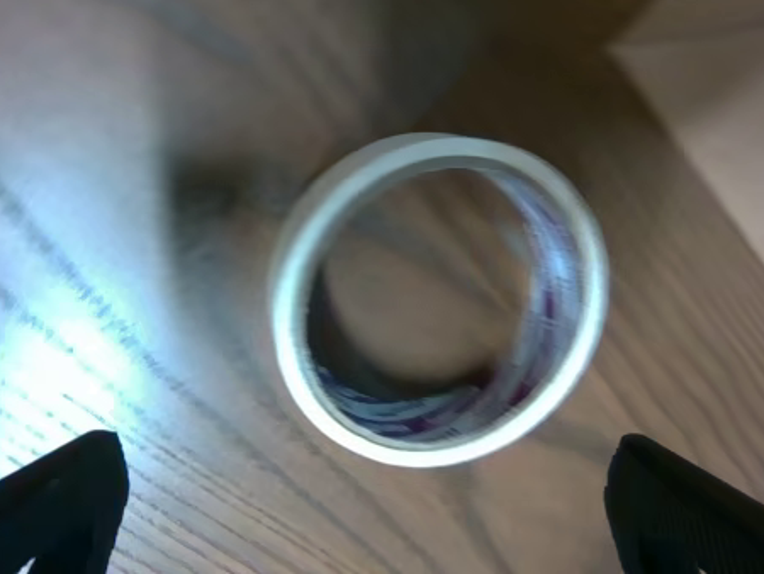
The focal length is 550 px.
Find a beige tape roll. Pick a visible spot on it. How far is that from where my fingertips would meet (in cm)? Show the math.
Where the fingertips would meet: pixel (357, 464), depth ≈ 9.5 cm
Beige tape roll: pixel (438, 430), depth ≈ 16.1 cm
Forward = object depth - fingertip depth = 16.1 - 9.5 = 6.6 cm
Right of the fingertips ≈ 2.3 cm
Down from the fingertips ≈ 1.3 cm
Total distance = √(forward² + right² + down²) = √(6.6² + 2.3² + 1.3²) = 7.1 cm
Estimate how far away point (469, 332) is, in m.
0.174
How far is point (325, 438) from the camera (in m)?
0.174
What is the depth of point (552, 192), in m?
0.142
